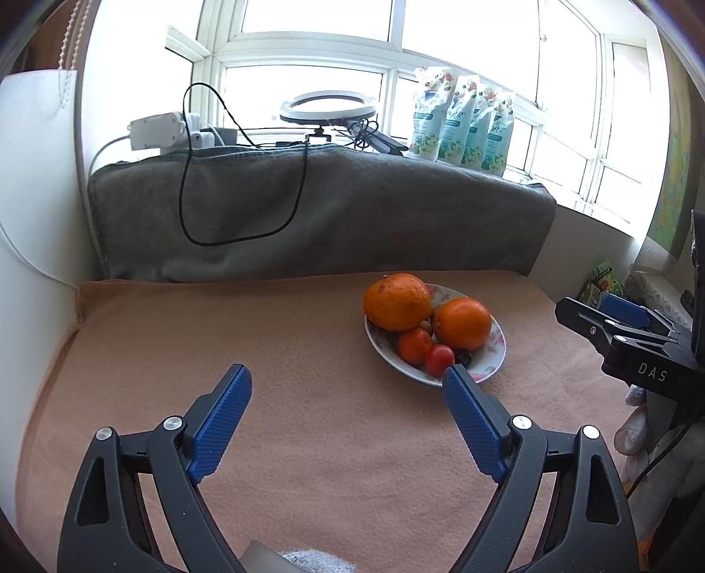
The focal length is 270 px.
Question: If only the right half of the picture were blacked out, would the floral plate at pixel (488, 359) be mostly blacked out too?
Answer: yes

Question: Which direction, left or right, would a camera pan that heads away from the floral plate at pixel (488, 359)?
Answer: left

